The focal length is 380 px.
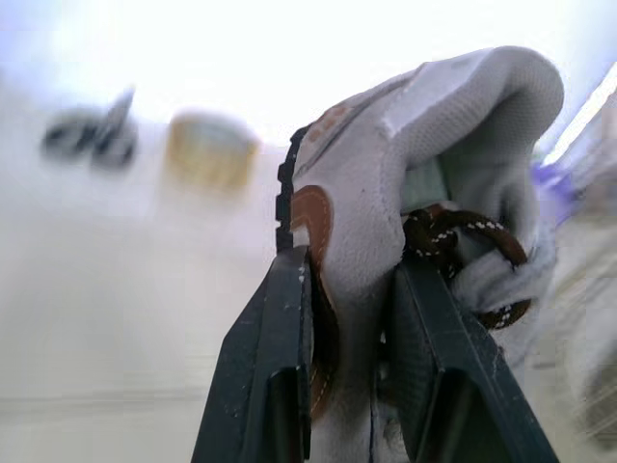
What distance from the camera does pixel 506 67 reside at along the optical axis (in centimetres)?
7.5

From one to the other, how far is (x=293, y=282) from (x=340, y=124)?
0.137 ft

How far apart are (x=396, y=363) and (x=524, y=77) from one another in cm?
6.4

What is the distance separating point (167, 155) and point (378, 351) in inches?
16.78

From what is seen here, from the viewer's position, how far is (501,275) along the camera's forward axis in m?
0.080

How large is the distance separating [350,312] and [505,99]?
0.056 metres

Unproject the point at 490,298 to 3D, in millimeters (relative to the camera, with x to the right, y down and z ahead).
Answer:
(39, 15, 80)

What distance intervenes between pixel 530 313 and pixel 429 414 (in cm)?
4.0

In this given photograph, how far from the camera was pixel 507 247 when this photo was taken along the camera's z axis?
0.081 meters

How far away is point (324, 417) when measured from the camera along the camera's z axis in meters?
0.087

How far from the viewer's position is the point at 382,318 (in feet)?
0.262

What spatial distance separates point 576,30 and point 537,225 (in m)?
1.003

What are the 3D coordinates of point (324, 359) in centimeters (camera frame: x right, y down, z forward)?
(0.4, 2.8, 8.3)

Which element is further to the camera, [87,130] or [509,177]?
[87,130]

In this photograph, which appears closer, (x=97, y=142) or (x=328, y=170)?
(x=328, y=170)

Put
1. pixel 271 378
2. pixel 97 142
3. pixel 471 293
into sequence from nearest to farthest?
pixel 271 378 < pixel 471 293 < pixel 97 142

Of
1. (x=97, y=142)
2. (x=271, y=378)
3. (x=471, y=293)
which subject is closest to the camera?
(x=271, y=378)

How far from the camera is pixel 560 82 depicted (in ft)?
0.261

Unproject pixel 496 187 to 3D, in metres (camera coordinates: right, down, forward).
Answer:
(0.045, -0.010, 0.091)

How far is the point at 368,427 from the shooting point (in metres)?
0.086

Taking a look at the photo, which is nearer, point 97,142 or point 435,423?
point 435,423

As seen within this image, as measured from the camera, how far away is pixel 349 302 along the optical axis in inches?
3.03

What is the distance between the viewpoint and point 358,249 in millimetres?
76
